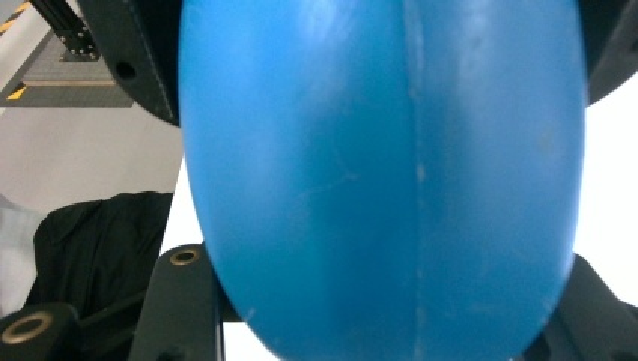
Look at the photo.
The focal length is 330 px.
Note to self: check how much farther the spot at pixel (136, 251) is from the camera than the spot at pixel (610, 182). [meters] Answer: 0.11
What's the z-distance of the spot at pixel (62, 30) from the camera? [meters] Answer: 1.35
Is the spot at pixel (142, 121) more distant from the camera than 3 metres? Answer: no
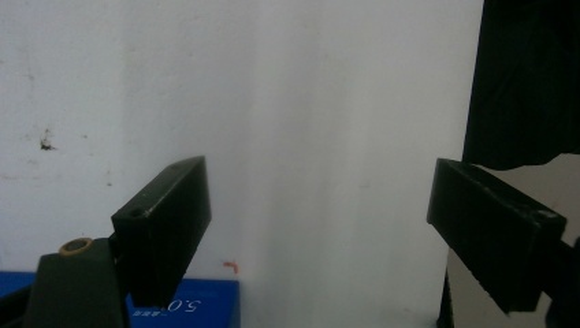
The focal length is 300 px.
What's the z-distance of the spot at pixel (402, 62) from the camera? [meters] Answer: 0.17
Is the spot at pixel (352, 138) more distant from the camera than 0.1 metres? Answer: yes
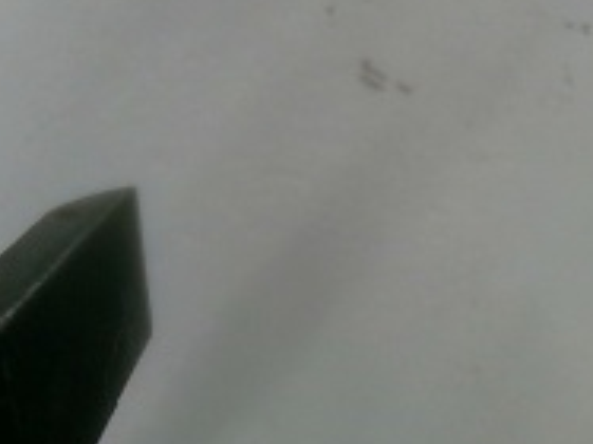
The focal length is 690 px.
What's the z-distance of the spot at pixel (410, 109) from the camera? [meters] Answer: 0.19
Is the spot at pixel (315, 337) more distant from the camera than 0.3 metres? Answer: no
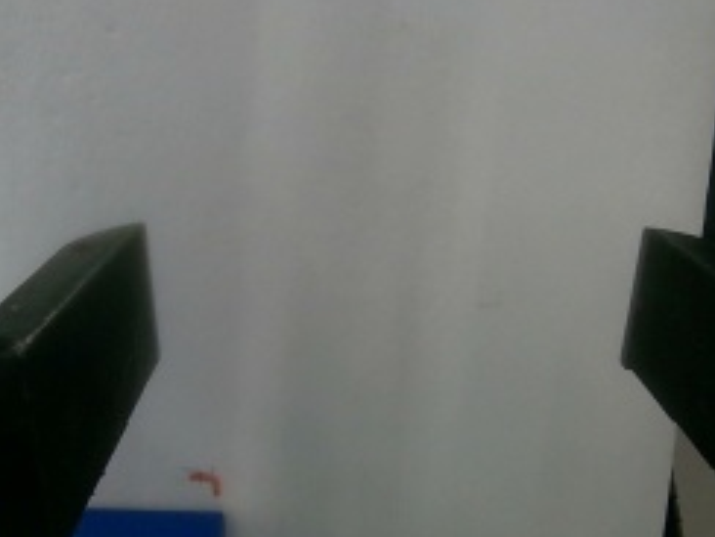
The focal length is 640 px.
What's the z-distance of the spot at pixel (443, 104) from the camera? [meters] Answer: 0.17
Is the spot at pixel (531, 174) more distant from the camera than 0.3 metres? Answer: no
